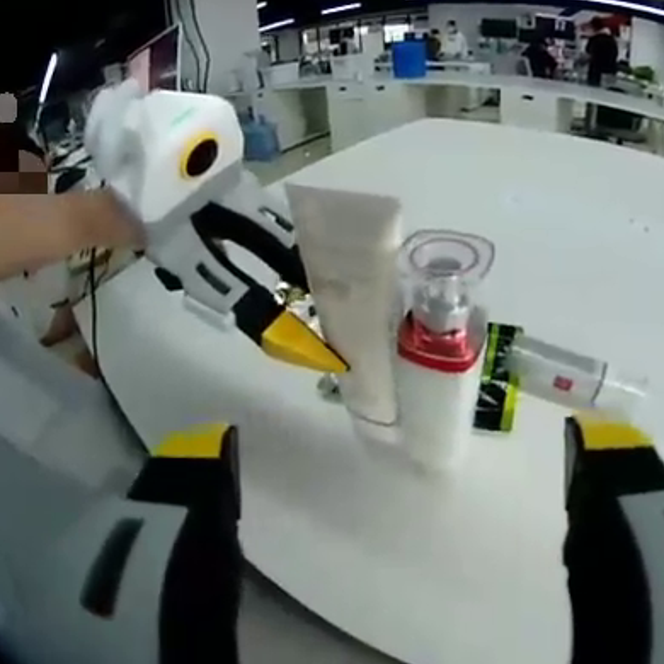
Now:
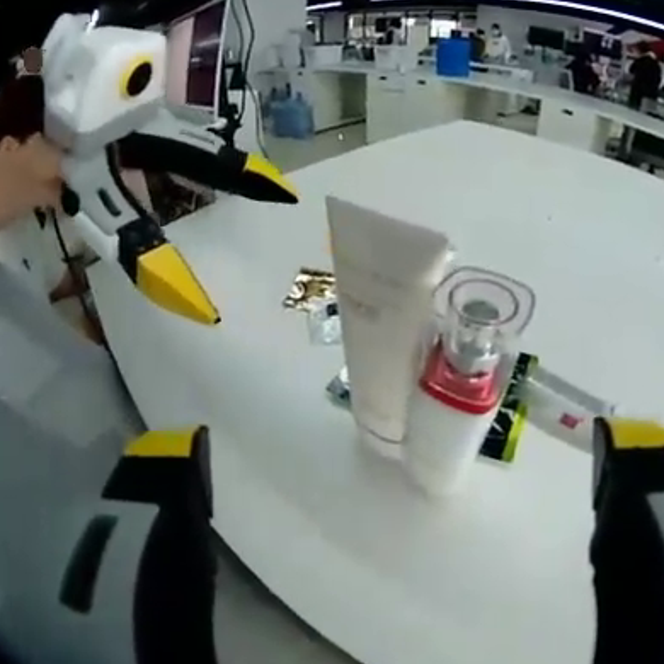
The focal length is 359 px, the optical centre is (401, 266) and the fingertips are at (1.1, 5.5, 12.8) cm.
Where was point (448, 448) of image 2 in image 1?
[438, 416]
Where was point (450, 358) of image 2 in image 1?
[423, 320]
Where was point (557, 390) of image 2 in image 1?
[546, 355]
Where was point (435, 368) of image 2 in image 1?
[410, 333]
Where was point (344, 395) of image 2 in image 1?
[335, 390]
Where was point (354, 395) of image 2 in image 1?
[343, 387]
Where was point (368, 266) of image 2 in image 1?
[328, 241]
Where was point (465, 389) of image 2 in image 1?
[443, 347]
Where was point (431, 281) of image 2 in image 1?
[391, 245]
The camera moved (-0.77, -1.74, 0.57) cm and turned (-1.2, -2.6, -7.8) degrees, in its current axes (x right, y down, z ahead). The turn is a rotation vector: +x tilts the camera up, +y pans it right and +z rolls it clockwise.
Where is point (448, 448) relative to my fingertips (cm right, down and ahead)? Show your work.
In image 1: (438, 416)
Lens distortion: too large to triangulate
Depth by eye ~ 16.8 cm
Right of the camera ~ 2.4 cm
Down from the camera ~ 9.5 cm
Offset = (right, down, depth) - fingertips = (2.4, 9.5, 16.8) - (1.1, 5.5, 12.8) = (1.3, 4.0, 4.0) cm
Between the fingers? no
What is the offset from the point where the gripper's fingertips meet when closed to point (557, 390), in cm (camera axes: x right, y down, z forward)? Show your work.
In image 1: (546, 355)
Lens distortion: too large to triangulate
Depth by eye ~ 25.3 cm
Right of the camera ~ 12.3 cm
Down from the camera ~ 9.9 cm
Offset = (right, down, depth) - fingertips = (12.3, 9.9, 25.3) - (1.1, 5.5, 12.8) = (11.2, 4.4, 12.5) cm
Between the fingers? no
